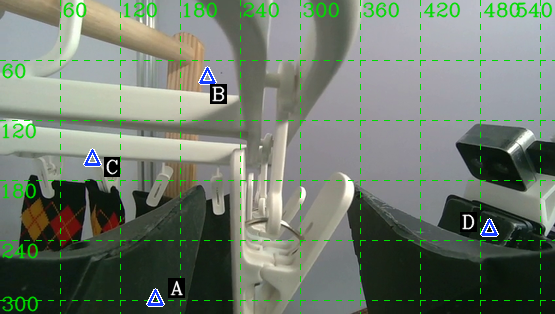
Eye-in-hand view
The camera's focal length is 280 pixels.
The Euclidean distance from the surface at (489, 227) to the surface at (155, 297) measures 20.6 cm.
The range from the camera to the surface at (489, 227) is 18.7 cm.
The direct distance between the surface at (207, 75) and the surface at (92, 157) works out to 48.2 cm.
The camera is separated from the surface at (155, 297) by 8.9 cm.
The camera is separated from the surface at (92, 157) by 16.6 cm.
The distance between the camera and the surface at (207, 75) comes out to 61.1 cm.
